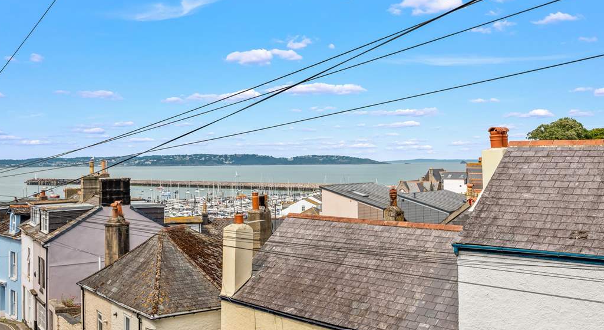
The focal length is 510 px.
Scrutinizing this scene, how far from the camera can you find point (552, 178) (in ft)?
40.1

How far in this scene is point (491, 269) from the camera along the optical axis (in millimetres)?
11408

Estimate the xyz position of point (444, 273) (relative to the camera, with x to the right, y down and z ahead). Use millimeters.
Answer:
(3813, 2897, 13817)

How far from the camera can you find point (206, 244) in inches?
892

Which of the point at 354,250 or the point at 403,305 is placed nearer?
the point at 403,305

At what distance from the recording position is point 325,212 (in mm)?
45954

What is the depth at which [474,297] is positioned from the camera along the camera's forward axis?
11.6 m

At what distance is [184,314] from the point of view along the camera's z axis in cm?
1741

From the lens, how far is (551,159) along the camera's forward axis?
12695mm

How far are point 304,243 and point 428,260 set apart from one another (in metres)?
4.62

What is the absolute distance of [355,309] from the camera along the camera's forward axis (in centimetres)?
1413

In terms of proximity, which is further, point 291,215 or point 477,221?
point 291,215

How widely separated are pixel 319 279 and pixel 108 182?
61.8ft

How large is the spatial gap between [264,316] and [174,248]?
6.28 m

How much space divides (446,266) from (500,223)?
2671mm

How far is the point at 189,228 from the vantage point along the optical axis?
2419 centimetres

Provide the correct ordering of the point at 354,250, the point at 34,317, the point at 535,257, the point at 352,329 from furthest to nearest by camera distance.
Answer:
the point at 34,317 > the point at 354,250 > the point at 352,329 > the point at 535,257

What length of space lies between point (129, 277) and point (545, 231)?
15.1 metres

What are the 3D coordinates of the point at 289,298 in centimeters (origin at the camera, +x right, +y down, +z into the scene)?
(-38, 405, 1554)

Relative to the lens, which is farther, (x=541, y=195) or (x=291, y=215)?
(x=291, y=215)

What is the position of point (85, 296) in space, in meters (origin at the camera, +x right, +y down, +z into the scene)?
(-9.37, 5.68, 21.92)

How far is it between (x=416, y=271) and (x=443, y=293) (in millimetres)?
1110

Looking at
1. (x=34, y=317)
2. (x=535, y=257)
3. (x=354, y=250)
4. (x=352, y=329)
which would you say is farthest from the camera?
(x=34, y=317)
